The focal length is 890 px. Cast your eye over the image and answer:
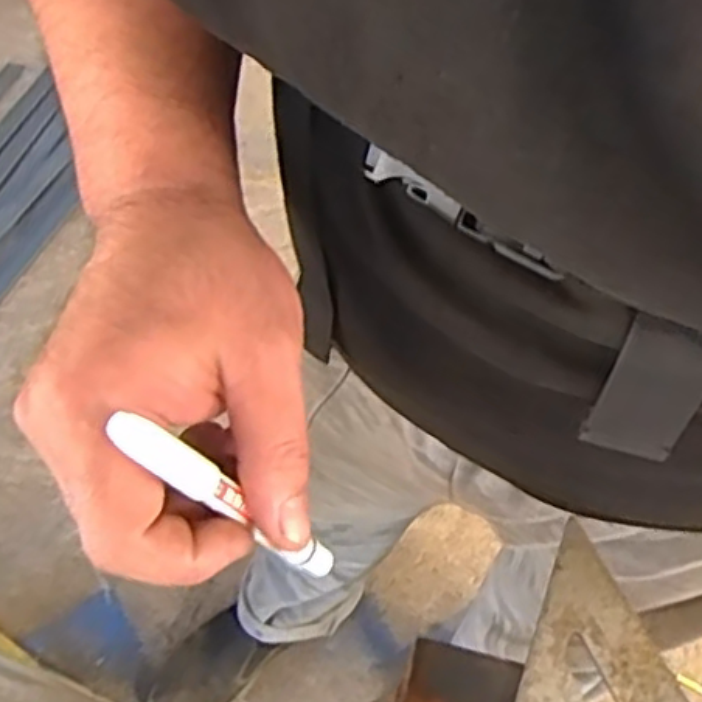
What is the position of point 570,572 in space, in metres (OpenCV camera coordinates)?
(0.092, 0.093, 0.373)

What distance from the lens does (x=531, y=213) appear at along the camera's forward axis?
236 millimetres

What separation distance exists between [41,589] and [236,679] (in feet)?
1.030

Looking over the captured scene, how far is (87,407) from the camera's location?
0.885 feet

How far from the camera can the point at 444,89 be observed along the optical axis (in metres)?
0.223

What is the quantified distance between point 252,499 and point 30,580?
42.67 inches

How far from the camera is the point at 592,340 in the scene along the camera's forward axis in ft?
0.960

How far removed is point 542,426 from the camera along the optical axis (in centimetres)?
34.7

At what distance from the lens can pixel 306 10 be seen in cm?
23.3

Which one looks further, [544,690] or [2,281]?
[2,281]

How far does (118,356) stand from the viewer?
27.5 cm

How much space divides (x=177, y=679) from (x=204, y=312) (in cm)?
98.4

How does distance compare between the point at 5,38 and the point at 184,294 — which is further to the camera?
the point at 5,38

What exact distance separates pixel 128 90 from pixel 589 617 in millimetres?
273

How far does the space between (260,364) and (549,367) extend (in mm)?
103

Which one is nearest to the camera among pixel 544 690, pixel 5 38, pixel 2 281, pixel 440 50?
pixel 440 50

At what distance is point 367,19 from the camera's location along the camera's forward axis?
0.222 metres

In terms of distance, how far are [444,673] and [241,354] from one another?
17.8 cm

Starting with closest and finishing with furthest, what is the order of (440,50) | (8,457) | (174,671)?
1. (440,50)
2. (174,671)
3. (8,457)

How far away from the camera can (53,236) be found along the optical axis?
1588mm

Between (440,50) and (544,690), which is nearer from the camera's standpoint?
(440,50)

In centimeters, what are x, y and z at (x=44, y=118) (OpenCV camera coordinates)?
(-60.8, -46.3, 176.4)

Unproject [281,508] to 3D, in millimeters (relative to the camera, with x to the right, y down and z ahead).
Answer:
(-22, 52, 295)
